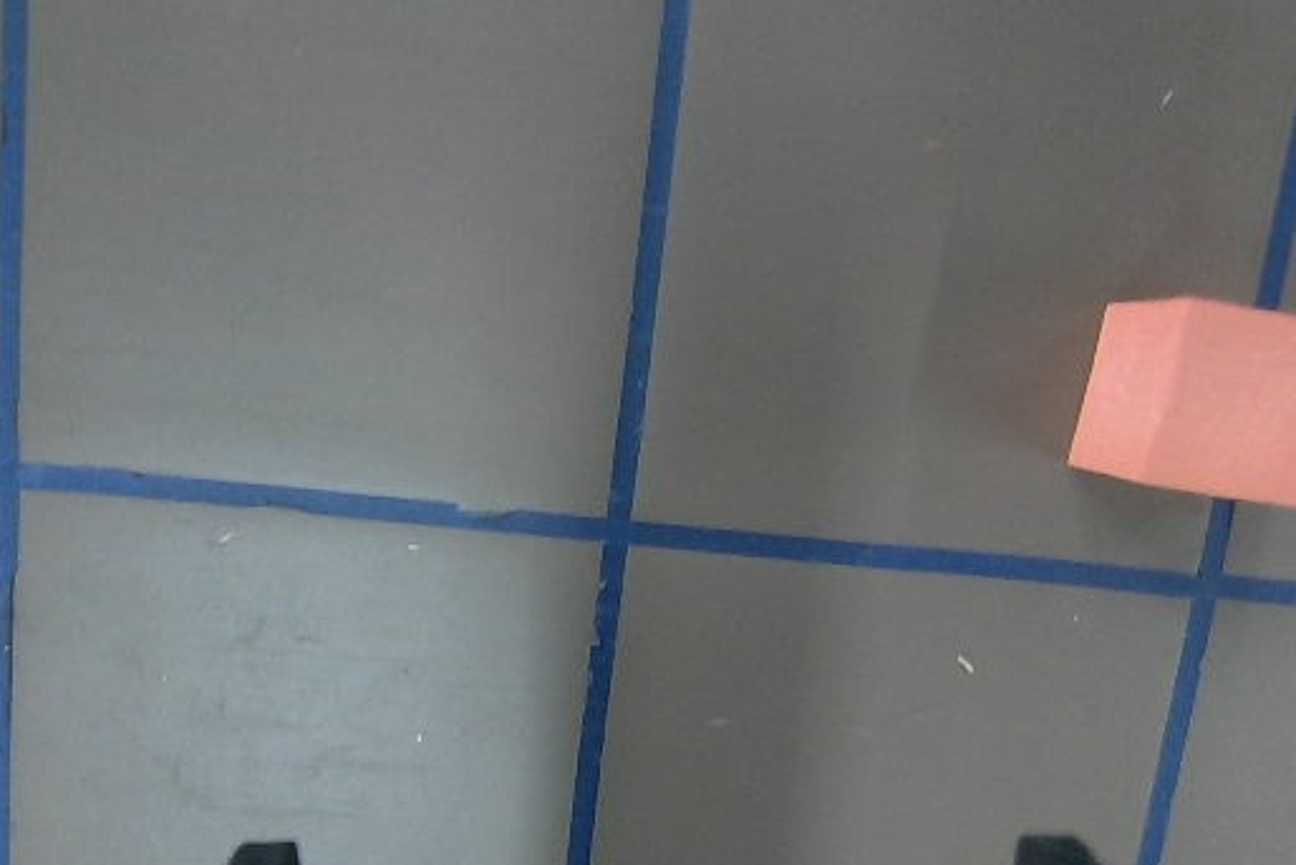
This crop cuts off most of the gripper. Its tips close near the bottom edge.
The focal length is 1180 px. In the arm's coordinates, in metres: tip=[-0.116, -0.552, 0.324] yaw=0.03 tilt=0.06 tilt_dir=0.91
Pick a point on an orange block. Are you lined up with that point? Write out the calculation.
Orange block: pixel (1209, 392)
Spot straight below the gripper: (588, 546)
Gap right in the image ≈ 0.211 m
Gap up in the image ≈ 0.058 m
Image right, in the arm's axes = (cos(yaw), sin(yaw)) = (cos(0.03), sin(0.03)) = (1.000, 0.030)
Image up, in the arm's axes = (-sin(yaw), cos(yaw)) = (-0.030, 1.000)
Move = gap right × image right + gap up × image up = 0.211 × (1.000, 0.030) + 0.058 × (-0.030, 1.000) = (0.209, 0.064) m
Target = tip + move = (-0.116, -0.552) + (0.209, 0.064) = (0.093, -0.488) m
Length of the move = √(0.209² + 0.064²) = 0.219 m
Lined up (within 0.02 m)? 0.219 ≥ 0.02, so no
